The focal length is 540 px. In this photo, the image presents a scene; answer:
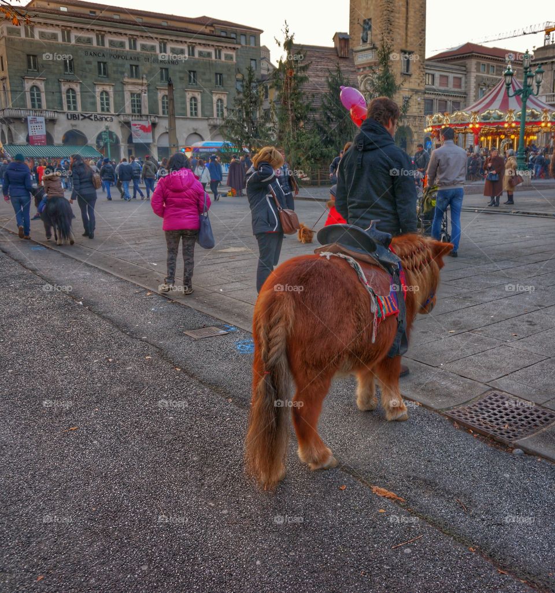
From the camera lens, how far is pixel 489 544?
2541 mm

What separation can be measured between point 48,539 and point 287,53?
25.1 m

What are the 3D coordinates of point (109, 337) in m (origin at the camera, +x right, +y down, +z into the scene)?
(-1.77, 0.43, 5.74)

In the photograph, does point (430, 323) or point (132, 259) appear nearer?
point (430, 323)

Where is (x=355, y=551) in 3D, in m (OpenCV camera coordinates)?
(0.36, 1.17, 2.49)

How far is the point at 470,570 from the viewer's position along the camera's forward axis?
7.77 feet

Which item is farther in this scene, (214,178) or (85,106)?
(85,106)

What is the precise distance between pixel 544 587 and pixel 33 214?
19.7 meters

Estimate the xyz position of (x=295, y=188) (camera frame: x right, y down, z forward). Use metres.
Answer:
(0.29, -1.72, 8.64)

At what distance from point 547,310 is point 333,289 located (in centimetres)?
431

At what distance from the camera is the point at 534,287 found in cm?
722

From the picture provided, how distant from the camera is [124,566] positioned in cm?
241

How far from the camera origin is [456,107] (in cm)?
7569

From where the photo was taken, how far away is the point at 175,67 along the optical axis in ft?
211

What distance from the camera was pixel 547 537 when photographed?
257 centimetres

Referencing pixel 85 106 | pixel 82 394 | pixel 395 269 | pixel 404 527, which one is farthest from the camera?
pixel 85 106

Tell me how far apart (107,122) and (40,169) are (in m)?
31.4

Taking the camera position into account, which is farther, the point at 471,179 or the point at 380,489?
the point at 471,179

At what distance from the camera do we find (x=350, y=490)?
2.96 meters

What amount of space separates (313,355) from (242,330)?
10.0 ft

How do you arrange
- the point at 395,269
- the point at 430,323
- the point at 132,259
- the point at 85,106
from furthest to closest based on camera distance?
1. the point at 85,106
2. the point at 132,259
3. the point at 430,323
4. the point at 395,269

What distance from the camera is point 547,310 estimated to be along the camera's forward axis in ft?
20.4

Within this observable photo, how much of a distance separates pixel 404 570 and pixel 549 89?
78630 mm
